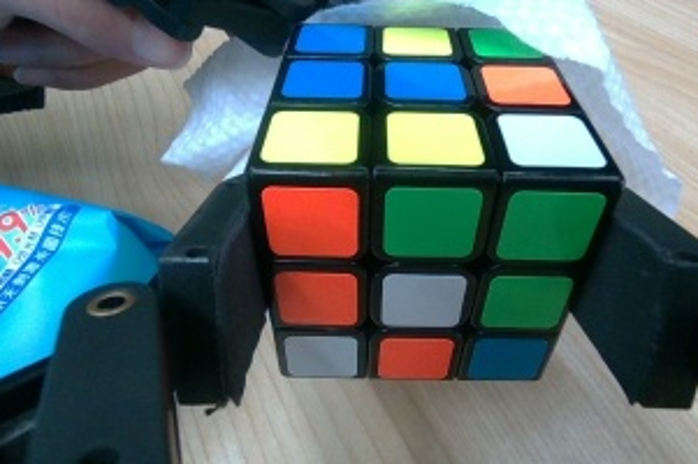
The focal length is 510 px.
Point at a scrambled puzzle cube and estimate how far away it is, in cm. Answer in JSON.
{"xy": [427, 212], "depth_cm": 7.8}
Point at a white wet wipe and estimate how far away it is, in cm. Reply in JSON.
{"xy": [557, 26], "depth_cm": 9.6}
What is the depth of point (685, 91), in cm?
27.4
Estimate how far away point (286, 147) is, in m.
0.078
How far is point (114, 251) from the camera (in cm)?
14.0
